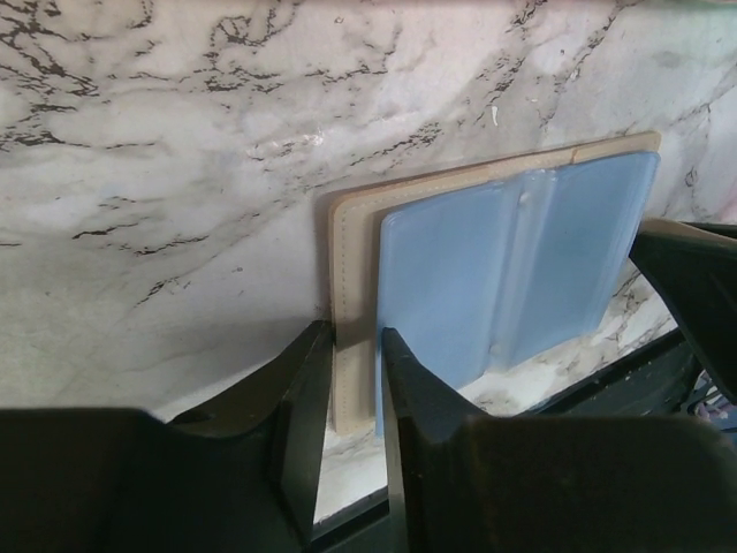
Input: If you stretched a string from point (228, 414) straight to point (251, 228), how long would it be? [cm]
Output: 6.0cm
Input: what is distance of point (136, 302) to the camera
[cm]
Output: 11.7cm
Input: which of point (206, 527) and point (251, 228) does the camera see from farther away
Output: point (251, 228)
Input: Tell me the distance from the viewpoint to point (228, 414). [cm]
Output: 7.7cm
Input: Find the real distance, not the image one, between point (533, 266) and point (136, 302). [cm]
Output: 14.5cm
